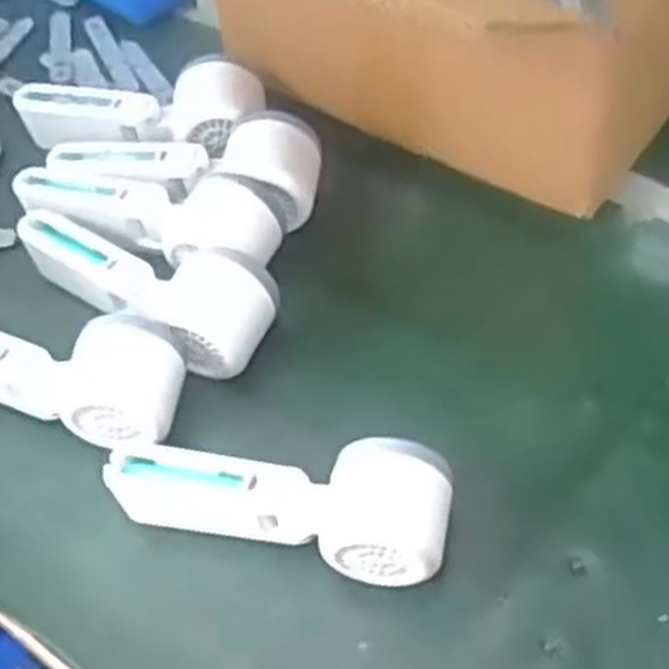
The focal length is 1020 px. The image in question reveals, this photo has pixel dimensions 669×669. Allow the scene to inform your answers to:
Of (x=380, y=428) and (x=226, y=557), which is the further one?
(x=380, y=428)

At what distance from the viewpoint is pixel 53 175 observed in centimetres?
64.7

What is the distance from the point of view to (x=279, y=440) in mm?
563

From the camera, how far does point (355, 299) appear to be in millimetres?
618

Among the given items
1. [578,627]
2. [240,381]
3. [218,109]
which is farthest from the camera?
[218,109]

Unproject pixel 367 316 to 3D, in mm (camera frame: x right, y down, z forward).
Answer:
(20, -10, 610)

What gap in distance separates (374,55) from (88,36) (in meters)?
0.28

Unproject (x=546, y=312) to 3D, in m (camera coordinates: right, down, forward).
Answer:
(0.122, -0.013, 0.587)

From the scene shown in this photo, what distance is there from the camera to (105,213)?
2.040 ft

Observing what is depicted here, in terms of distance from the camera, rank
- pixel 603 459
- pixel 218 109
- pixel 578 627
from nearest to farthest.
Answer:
pixel 578 627 → pixel 603 459 → pixel 218 109

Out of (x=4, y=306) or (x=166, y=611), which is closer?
(x=166, y=611)

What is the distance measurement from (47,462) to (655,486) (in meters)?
0.32

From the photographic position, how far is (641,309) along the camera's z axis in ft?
1.89

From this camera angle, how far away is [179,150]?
643mm

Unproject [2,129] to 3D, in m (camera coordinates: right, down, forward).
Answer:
(-0.229, -0.141, 0.723)

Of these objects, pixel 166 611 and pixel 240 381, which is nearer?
pixel 166 611

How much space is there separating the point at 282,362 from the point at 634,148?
24.8 centimetres

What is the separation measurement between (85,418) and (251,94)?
254 mm

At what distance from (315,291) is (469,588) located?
21.4 centimetres

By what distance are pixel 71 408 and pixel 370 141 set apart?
270mm

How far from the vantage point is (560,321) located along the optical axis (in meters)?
0.58

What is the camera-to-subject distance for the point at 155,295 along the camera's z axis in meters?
0.58

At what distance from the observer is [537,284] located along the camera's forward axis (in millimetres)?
598
